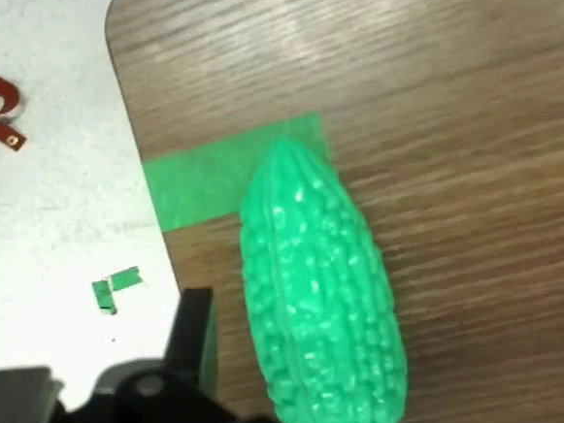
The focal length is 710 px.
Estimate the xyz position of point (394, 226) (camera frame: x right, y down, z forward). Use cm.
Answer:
(3.6, 0.5, 22.7)

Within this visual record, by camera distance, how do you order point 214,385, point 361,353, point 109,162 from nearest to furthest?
1. point 214,385
2. point 361,353
3. point 109,162

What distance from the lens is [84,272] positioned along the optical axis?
97.0 cm

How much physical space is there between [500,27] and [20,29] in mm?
867

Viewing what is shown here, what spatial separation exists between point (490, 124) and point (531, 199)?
2.6 cm

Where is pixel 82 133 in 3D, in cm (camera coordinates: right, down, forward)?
(-26.5, -10.4, 95.6)

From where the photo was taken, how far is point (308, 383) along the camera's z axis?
0.647ft

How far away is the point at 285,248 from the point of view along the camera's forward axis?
202 mm

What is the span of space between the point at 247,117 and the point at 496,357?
11.1cm

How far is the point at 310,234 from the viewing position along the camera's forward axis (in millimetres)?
201

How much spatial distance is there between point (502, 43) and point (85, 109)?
0.808m

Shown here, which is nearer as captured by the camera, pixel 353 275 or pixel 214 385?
pixel 214 385

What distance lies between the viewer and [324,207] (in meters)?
0.205

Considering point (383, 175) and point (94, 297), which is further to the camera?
point (94, 297)

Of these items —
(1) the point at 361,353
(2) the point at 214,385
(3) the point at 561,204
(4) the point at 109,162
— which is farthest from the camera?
(4) the point at 109,162

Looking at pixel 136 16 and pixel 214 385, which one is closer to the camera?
pixel 214 385

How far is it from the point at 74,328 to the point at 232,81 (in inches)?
32.26

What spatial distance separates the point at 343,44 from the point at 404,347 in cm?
9.9

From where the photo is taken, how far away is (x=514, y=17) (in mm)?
218

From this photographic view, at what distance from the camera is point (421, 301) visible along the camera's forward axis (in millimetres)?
227

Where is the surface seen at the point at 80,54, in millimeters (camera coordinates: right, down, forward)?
(-265, -206, 947)

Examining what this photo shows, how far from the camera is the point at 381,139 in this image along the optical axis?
0.226 meters

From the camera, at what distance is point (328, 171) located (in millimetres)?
216
